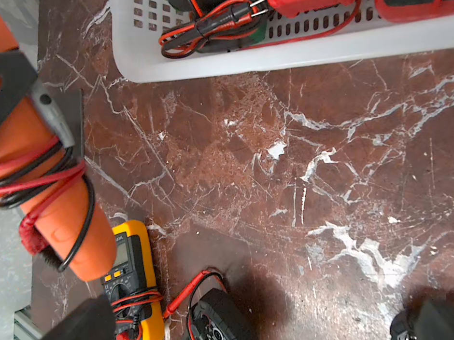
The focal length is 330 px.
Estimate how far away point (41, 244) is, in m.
0.195
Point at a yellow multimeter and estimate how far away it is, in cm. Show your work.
Position in the image: (130, 284)
Edge pixels: (105, 293), (156, 284)
Span in pixels = √((156 − 105)² + (293 − 284)²) = 52 px
Real span ≈ 6.6 cm
Distance = focal length × real span / span in pixels = 330 × 6.6 / 52 = 41.9 cm
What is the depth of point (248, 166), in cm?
34.0
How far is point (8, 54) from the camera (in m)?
0.161
